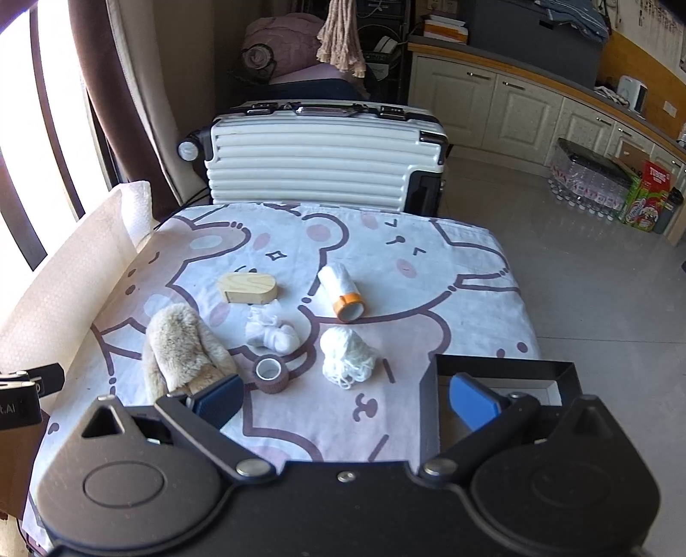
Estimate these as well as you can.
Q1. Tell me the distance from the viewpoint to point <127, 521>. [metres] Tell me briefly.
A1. Somewhere near 0.034 metres.

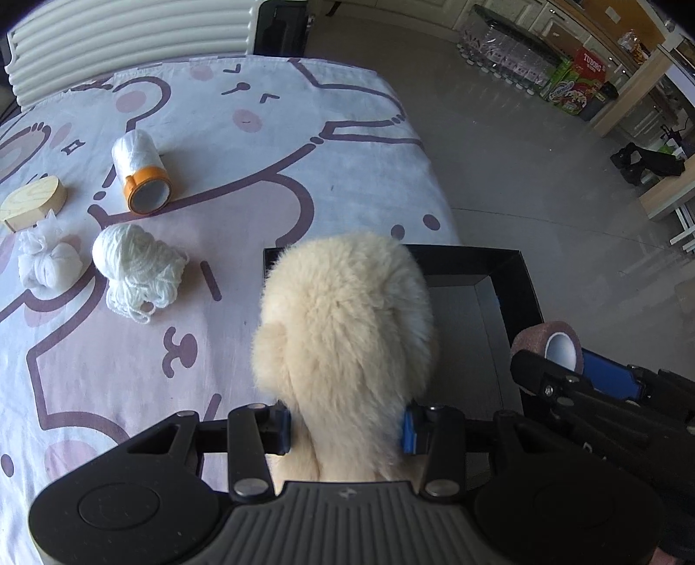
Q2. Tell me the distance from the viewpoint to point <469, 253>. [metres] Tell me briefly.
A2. Somewhere near 0.239 metres.

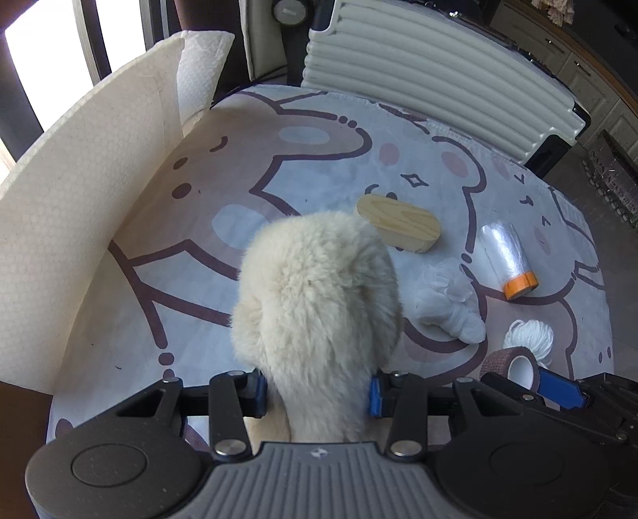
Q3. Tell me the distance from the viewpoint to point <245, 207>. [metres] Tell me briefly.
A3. Somewhere near 0.297 metres.

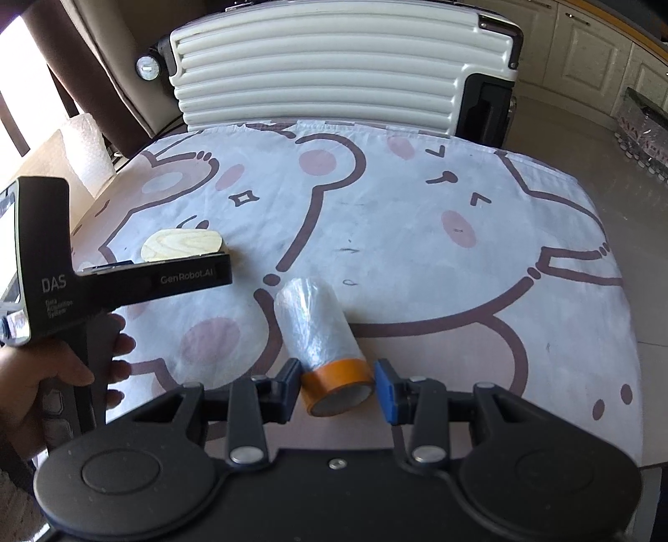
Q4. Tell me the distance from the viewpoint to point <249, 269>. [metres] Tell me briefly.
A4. Somewhere near 0.206 metres.

